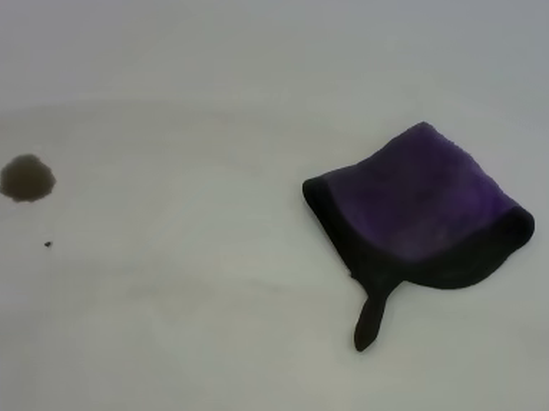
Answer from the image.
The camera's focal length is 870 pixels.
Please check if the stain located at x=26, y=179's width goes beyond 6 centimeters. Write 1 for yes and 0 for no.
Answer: 0
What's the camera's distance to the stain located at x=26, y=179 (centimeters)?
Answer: 59.4
